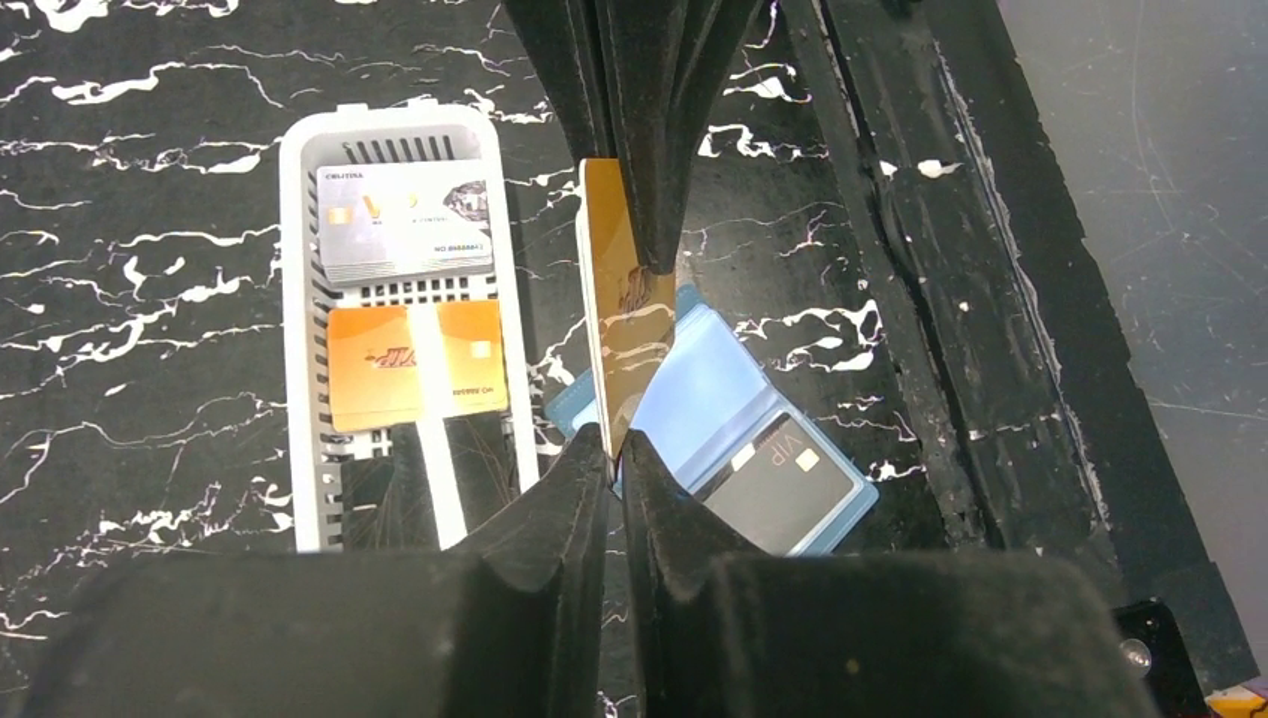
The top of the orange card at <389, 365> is 0.7 inches above the table.
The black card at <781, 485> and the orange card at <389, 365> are 8.3 inches apart.
